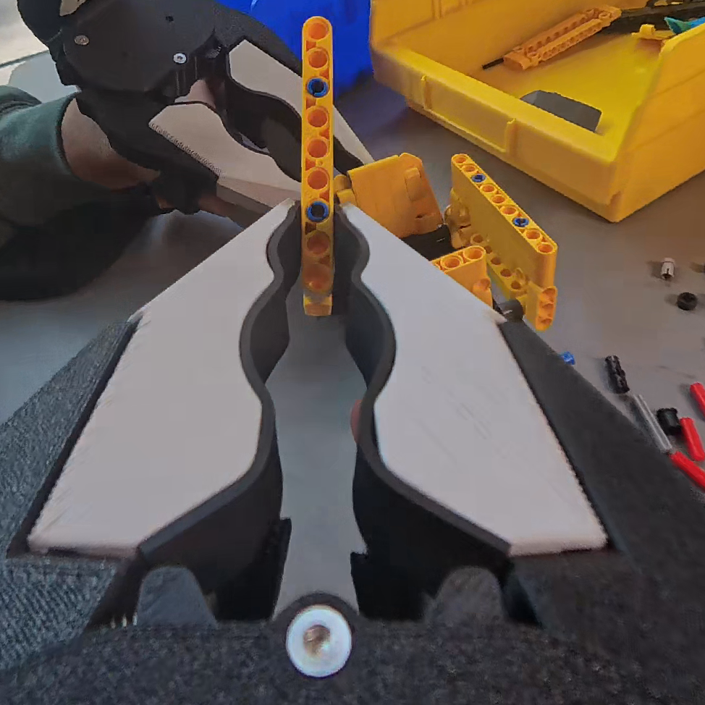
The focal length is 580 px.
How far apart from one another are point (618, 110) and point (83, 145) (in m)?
0.322

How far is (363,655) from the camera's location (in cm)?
5.6

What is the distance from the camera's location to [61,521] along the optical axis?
6.8 centimetres

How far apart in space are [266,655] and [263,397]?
0.035 metres

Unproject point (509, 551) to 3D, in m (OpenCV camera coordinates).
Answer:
(0.017, 0.020, 0.068)

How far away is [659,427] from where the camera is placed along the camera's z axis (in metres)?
0.229

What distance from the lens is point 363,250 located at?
0.379 ft

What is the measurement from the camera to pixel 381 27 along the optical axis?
36.4cm

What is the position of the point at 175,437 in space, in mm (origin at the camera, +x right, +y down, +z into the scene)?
(-23, 10, 77)

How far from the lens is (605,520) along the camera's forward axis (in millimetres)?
71

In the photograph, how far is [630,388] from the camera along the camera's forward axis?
0.789 feet

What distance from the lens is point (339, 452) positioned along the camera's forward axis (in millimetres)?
246

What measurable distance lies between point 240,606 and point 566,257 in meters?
0.214
